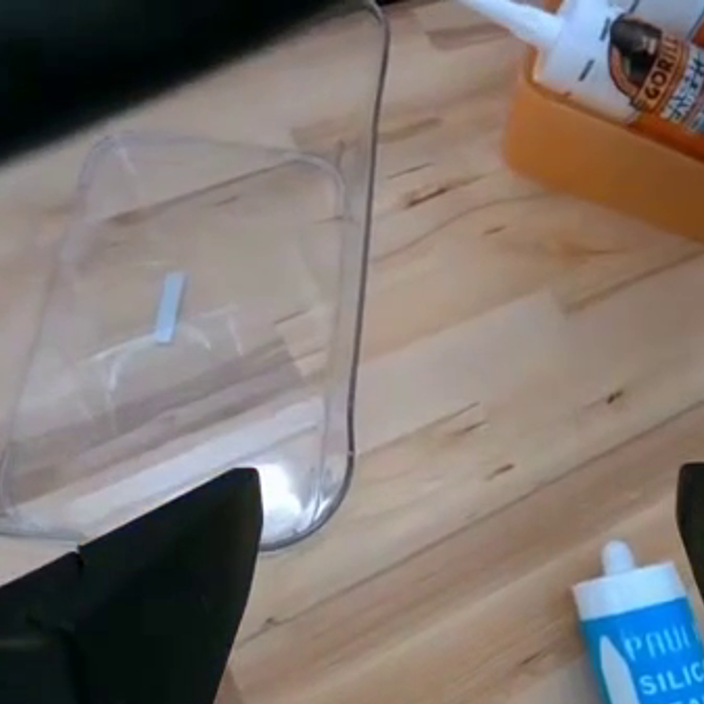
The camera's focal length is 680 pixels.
Operator: How far should the fingers shift up or down, in the wrist frame, to be in line with the white nozzle near (615, 556), in inches? Round it.
Robot: 5 inches down
Operator: How far forward of the tool tip is the white nozzle near (615, 556), along the tool axis, in inches? Round it.
Robot: 7 inches
Operator: Need the left-right offset of the white nozzle near (615, 556) wrt the fingertips. Measure in inches. Round it.
Robot: 3 inches right
